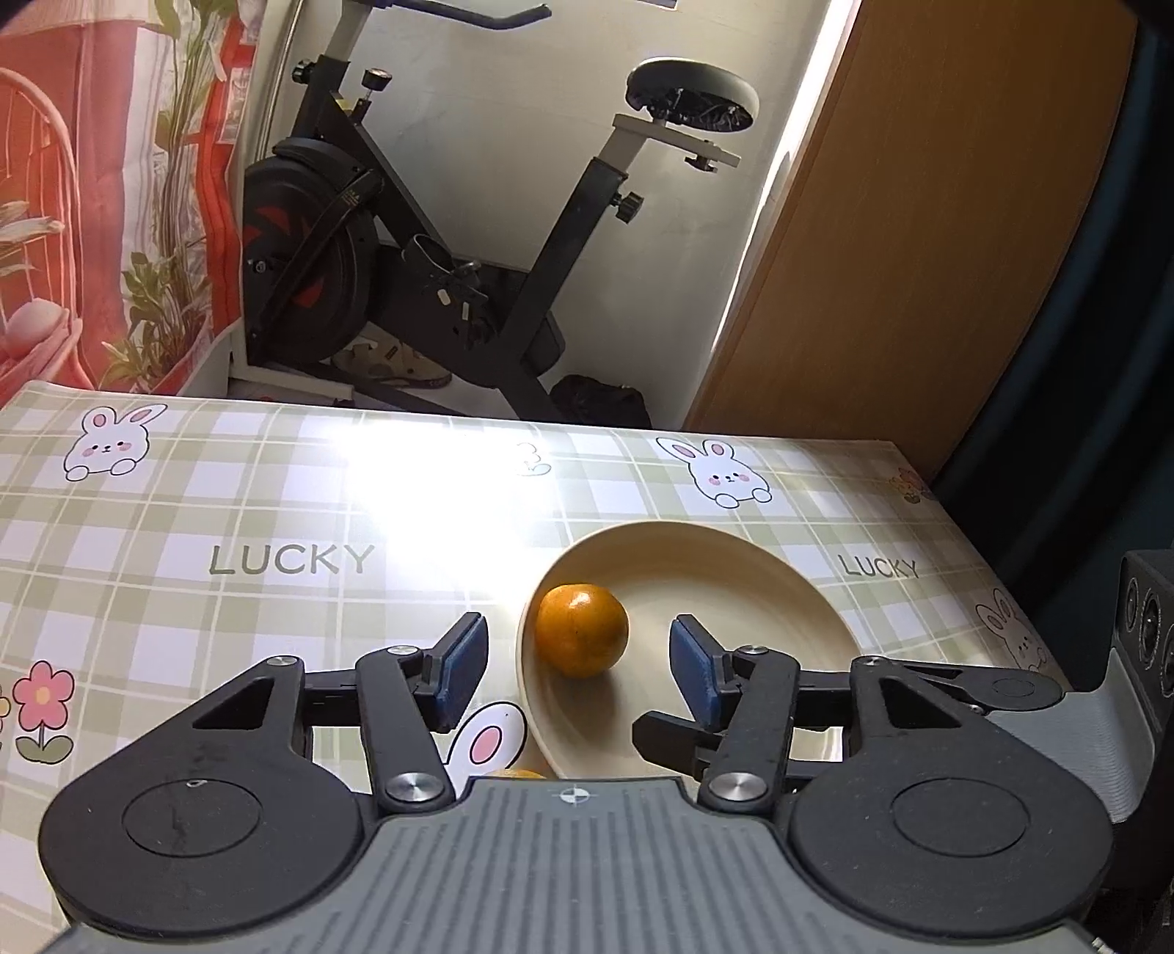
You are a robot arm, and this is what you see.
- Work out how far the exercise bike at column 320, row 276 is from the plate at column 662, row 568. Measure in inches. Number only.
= 37.1
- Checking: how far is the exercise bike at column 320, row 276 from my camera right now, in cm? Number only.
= 91.8
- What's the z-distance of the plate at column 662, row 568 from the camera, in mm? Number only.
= 305
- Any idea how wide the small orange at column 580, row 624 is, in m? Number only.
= 0.041
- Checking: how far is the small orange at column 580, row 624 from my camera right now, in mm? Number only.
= 227
